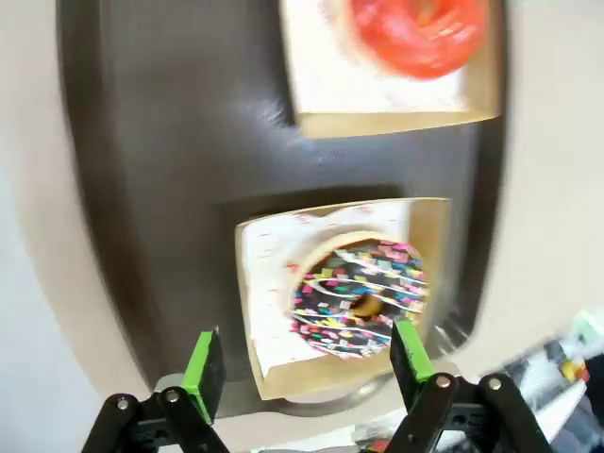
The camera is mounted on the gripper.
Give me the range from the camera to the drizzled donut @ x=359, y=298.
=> around 22.0 cm
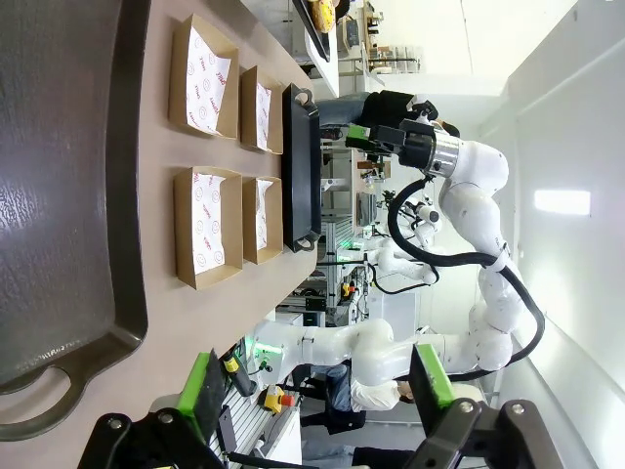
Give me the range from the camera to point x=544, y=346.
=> around 274.5 cm
